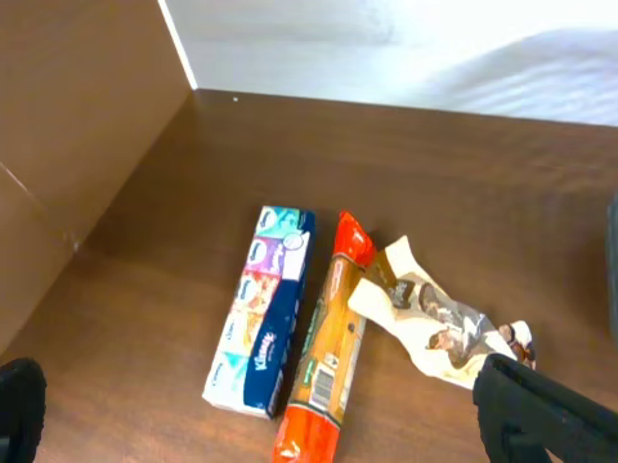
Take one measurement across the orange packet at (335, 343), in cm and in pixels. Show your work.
True size ~ 6.3 cm
Opposite edges: (307, 336), (358, 350)
Size in the image = sqrt((358 - 307)**2 + (350 - 336)**2) = 53 px
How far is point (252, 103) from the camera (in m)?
0.83
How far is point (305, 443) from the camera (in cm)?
39.9
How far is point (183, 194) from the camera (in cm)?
71.0
